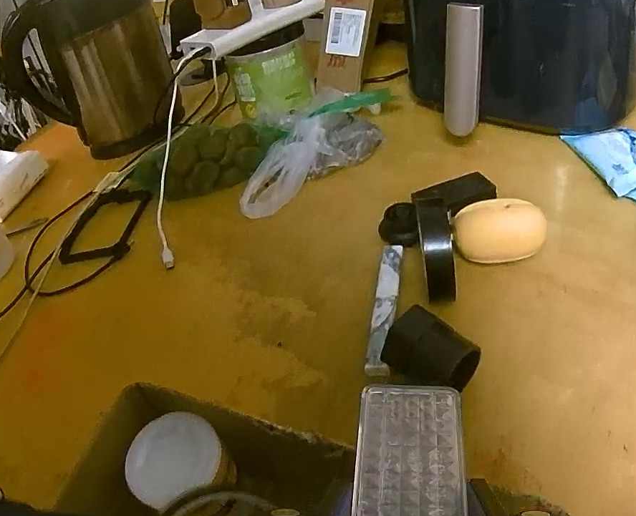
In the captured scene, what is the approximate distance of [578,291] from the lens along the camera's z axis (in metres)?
0.357

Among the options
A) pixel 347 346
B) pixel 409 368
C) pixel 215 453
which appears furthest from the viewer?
pixel 347 346

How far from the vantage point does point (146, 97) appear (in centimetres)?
70.4

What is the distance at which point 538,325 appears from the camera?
0.342 meters

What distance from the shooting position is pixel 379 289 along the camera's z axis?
379 millimetres

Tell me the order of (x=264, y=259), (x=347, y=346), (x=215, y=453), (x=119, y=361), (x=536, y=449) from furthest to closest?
(x=264, y=259) > (x=119, y=361) > (x=347, y=346) > (x=536, y=449) > (x=215, y=453)

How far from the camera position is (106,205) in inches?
24.07

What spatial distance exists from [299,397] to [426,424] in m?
0.215

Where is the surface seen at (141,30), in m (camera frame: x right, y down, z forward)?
(-0.246, -0.315, 0.657)

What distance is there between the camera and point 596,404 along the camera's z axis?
0.938 feet

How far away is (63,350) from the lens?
0.435 metres

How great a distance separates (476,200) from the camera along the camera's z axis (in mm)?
446

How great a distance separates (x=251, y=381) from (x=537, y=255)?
0.234m

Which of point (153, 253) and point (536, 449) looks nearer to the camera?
point (536, 449)

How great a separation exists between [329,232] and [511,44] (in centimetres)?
26.2

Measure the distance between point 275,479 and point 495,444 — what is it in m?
0.128

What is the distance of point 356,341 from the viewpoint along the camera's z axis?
0.367 m

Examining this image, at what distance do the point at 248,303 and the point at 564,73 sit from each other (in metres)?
0.376

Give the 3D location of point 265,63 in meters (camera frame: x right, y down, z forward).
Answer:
(-0.066, -0.227, 0.594)

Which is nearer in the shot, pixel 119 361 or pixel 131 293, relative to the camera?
pixel 119 361

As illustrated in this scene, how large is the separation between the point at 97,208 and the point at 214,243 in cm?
21.0

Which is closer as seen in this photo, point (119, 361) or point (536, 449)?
point (536, 449)

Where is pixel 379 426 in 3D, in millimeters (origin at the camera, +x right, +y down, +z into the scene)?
(16, 45, 137)
